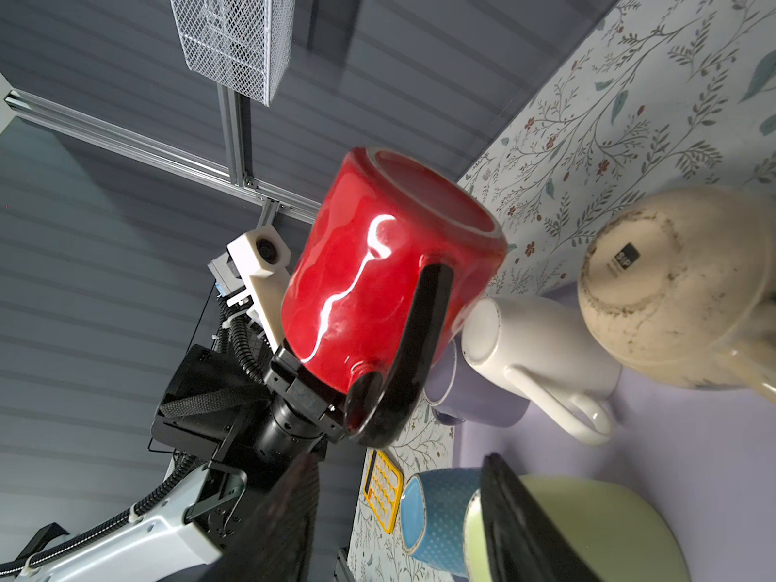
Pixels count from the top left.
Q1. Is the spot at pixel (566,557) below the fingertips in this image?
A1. Yes

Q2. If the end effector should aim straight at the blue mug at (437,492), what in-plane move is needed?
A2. 3.3 centimetres to the right, then 17.6 centimetres down

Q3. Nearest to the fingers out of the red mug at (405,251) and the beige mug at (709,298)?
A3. The red mug

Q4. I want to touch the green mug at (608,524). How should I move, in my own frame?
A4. 12.0 centimetres to the right, then 10.9 centimetres down, then 4.4 centimetres forward

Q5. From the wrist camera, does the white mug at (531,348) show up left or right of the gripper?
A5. Right

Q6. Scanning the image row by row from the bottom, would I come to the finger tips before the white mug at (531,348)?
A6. Yes

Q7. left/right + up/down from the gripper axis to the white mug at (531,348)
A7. 9.6 centimetres to the right, then 5.6 centimetres down

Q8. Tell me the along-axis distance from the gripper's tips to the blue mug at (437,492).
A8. 10.6 centimetres

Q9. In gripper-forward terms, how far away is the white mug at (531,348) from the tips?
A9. 12.6 centimetres

